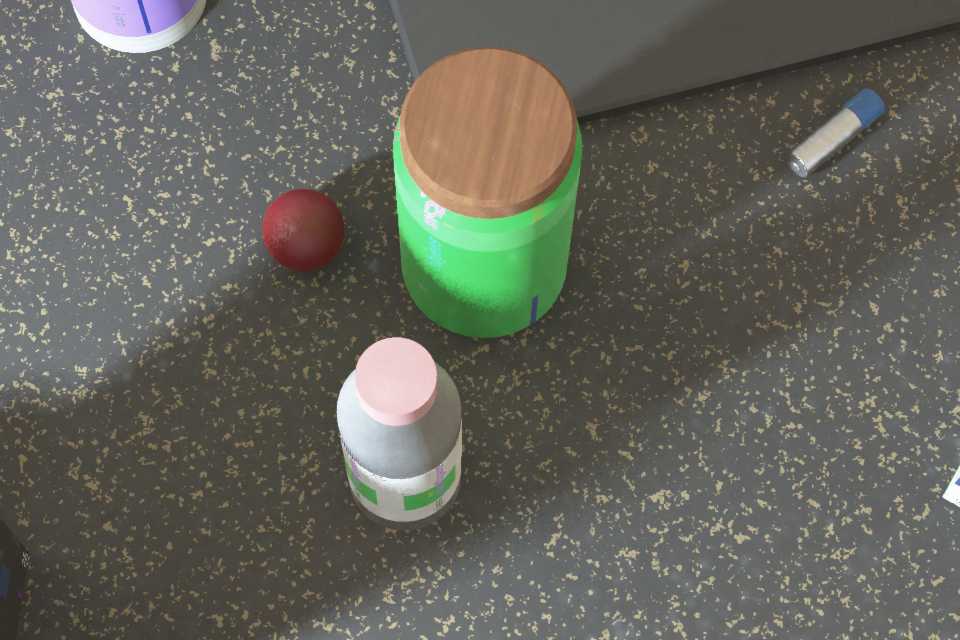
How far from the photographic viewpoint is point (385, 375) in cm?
72.3

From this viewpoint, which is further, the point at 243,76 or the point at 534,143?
the point at 243,76

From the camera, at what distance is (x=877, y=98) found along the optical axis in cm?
89.7

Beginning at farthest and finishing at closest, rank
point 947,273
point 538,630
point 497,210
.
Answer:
point 947,273, point 538,630, point 497,210

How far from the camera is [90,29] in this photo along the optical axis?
912mm

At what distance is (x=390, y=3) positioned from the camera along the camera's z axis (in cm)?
92.5

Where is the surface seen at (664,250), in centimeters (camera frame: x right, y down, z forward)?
(8.3, -3.1, 88.5)

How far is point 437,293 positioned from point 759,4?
0.217m

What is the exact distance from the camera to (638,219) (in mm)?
890

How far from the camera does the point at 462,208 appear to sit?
0.744 metres

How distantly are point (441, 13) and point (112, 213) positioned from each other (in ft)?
0.578

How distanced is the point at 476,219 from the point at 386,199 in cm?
14.6

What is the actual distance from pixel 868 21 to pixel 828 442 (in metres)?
0.202

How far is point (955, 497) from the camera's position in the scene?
0.837m

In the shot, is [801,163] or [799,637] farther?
[801,163]

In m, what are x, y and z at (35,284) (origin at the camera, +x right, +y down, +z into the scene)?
(-0.197, -0.016, 0.876)

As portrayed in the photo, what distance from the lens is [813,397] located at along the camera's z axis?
0.861 metres
